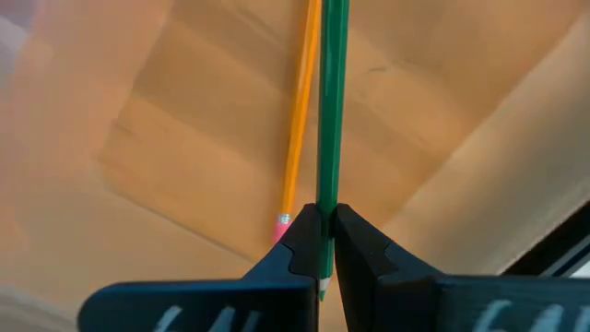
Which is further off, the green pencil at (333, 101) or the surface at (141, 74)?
the surface at (141, 74)
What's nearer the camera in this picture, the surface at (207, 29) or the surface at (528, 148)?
the surface at (207, 29)
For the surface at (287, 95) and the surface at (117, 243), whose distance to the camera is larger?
the surface at (117, 243)
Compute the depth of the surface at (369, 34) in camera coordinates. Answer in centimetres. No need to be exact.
15 cm
